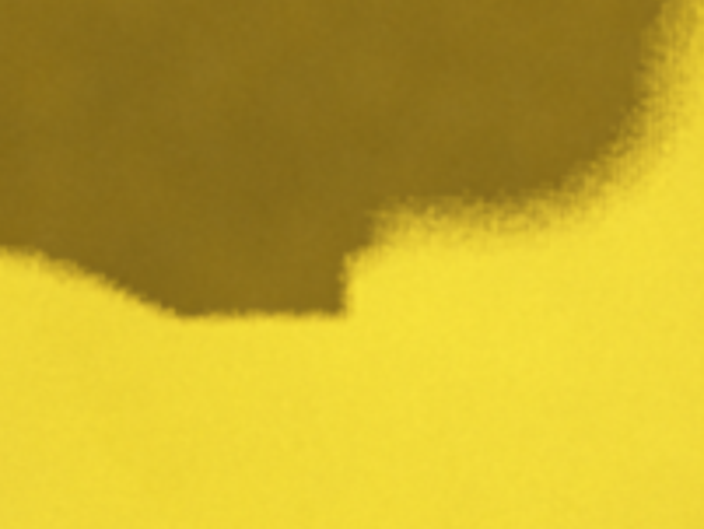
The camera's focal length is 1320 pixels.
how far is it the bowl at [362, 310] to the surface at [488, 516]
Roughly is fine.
4 cm.
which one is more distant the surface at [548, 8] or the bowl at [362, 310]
The bowl at [362, 310].
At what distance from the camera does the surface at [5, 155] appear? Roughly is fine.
15 cm.
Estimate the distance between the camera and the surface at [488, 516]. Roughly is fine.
18 cm.
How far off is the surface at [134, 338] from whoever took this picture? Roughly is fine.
16 cm.
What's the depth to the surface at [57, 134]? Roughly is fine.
15 cm.
